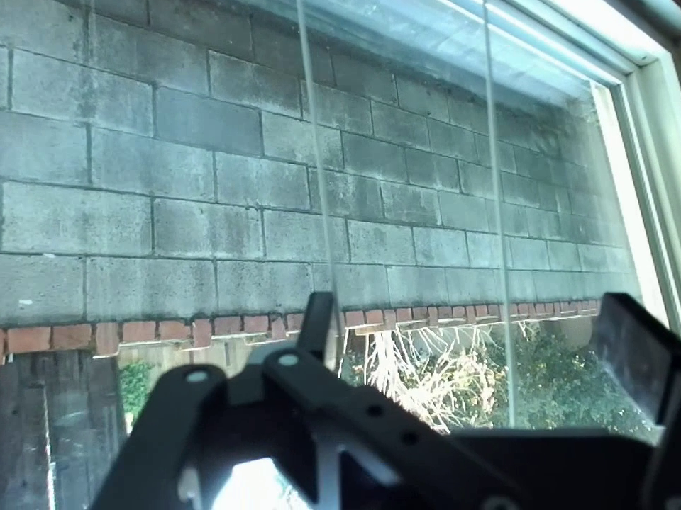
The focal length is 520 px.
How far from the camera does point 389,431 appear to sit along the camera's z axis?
3.40 inches

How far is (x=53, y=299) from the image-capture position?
148.4 centimetres

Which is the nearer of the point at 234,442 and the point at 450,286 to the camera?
the point at 234,442

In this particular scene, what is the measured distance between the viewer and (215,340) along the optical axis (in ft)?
5.673

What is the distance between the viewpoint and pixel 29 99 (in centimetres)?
156.2

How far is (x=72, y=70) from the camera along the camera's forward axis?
5.410 feet

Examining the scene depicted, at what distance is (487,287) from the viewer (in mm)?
2653

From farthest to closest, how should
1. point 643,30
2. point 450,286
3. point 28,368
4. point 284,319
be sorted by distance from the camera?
point 450,286
point 284,319
point 28,368
point 643,30

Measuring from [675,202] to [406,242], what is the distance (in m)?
1.743

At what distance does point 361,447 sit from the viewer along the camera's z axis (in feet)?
0.280

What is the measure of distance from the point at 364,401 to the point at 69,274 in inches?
63.85

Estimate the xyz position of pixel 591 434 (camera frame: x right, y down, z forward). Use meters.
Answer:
(0.046, 0.033, 0.093)

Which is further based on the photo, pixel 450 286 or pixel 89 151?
pixel 450 286

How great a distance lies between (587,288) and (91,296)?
9.586 ft

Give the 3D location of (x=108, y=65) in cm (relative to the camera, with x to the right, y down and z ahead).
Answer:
(-74.4, -61.2, 172.1)

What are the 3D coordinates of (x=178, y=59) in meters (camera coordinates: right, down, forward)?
(-0.569, -0.692, 1.870)

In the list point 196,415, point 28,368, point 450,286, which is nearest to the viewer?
point 196,415

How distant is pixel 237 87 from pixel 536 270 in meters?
1.980

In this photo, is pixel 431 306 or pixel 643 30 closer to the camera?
pixel 643 30

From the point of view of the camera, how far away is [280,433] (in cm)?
11.8

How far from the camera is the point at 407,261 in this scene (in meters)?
2.344

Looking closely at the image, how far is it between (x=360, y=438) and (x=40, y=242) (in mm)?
1640

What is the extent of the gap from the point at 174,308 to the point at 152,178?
429mm
